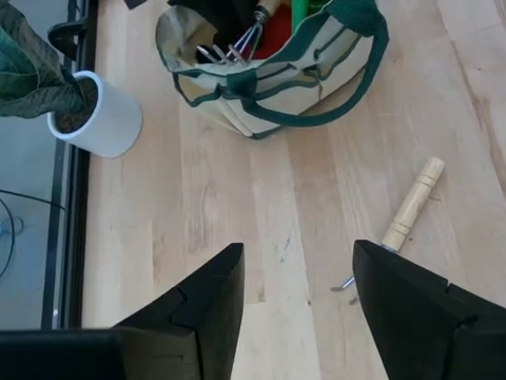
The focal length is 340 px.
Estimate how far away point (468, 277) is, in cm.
28.8
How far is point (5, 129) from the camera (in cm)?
204.0
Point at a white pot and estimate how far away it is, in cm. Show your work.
Position in the image: (97, 111)
Opposite edges: (79, 147), (116, 87)
Span in the image = sqrt((116 - 79)^2 + (147 - 87)^2) = 70 px
Real span ≈ 8.9 cm
Depth = focal length * real span / span in the image = 340 * 8.9 / 70 = 43.2 cm
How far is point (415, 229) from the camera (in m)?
0.313
